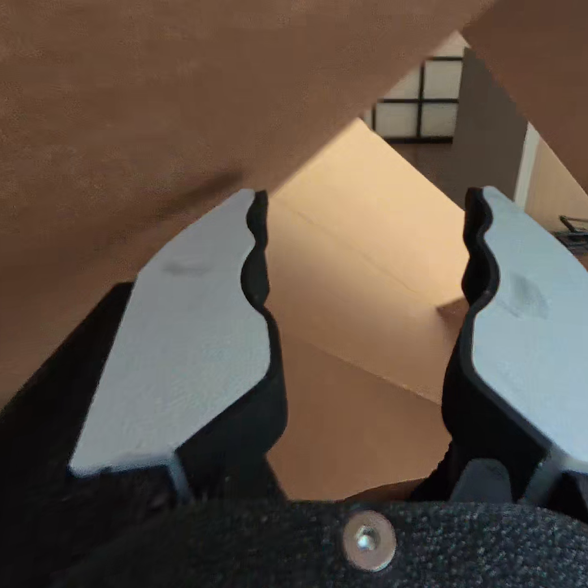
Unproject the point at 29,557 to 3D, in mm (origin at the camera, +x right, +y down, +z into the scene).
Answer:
(-28, 28, 62)

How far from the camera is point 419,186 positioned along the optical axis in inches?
17.83

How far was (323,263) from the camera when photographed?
38.1cm

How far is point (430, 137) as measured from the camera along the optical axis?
4.101 m

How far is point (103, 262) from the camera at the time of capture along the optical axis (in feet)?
0.509

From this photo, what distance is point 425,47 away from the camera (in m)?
0.137

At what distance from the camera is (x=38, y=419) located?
76 millimetres

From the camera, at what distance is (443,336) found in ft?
1.483

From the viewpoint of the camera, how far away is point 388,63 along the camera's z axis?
0.129m

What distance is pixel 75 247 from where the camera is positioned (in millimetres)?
132
